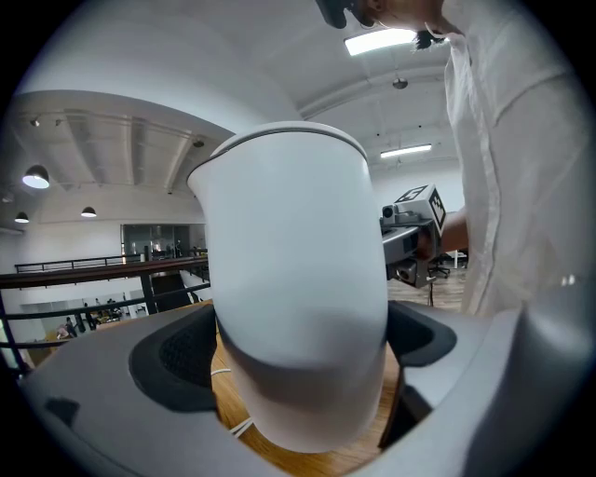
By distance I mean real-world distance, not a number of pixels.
**How far off is point (x=237, y=126) from point (x=372, y=118)? Tell me briefly.**
That's roughly 266.0 cm.

**What depth does the camera see point (x=210, y=340) at? Tell me briefly.**
About 6.5 cm.

**Tell me the depth offset from point (x=298, y=212) to point (x=390, y=356). Tell me briefly.**
Point (x=390, y=356) sits 20.2 cm further back.

